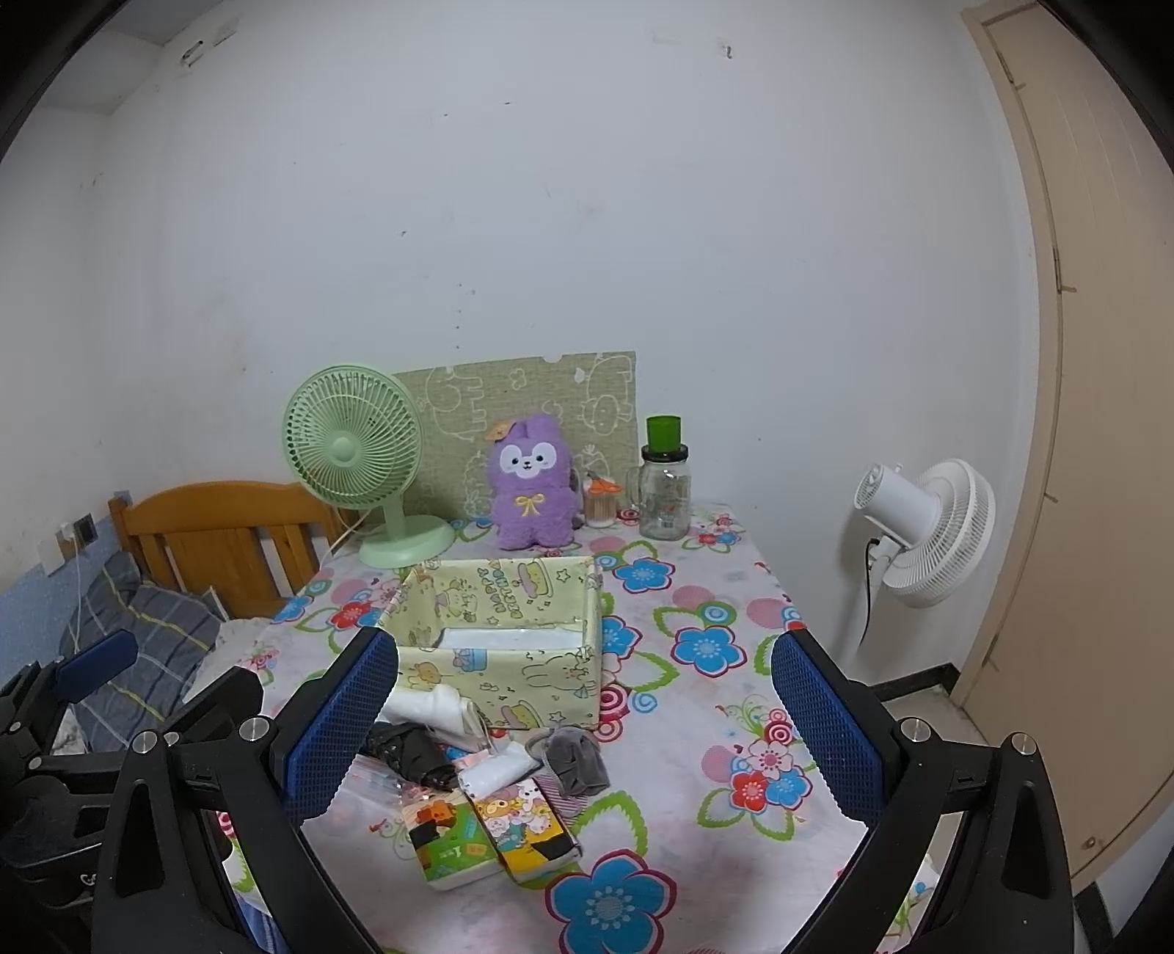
The purple plush toy is roughly 12.6 centimeters across.
In this image, the depth of the purple plush toy is roughly 69.4 centimeters.
Taking depth into account, the white fan at (935, 521) and the purple plush toy at (536, 505) are 70.1 centimeters apart.
